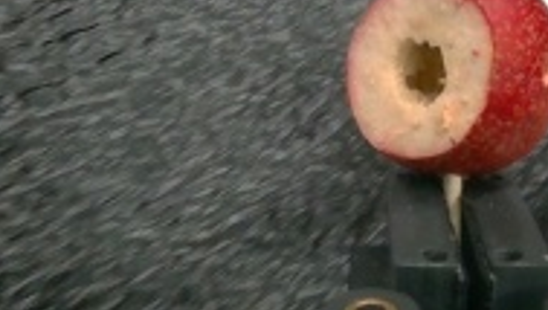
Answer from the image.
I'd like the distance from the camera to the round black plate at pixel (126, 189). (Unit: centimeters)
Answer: 16.0
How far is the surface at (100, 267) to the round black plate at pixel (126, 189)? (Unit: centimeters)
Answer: 2.4
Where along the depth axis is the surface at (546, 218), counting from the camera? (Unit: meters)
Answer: 0.180
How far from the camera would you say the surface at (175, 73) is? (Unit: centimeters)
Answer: 19.0
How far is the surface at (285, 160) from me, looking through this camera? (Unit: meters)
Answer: 0.181
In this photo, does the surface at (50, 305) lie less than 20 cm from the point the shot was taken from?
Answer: Yes.
